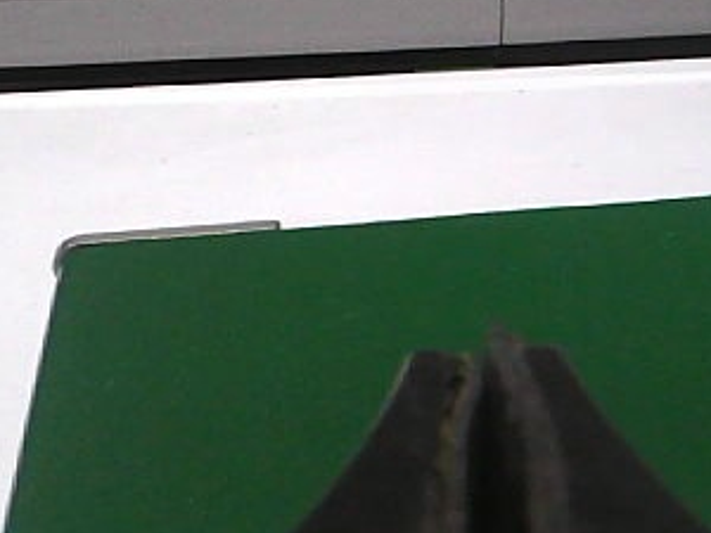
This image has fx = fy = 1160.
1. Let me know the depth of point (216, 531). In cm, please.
34.4 cm.
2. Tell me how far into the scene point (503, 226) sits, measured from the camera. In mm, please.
423 mm or so.
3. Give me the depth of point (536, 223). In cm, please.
Roughly 42.3 cm from the viewpoint.
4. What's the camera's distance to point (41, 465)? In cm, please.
Depth: 36.6 cm.
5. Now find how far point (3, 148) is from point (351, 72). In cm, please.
I'd say 17.5 cm.
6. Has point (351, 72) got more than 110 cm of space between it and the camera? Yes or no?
no
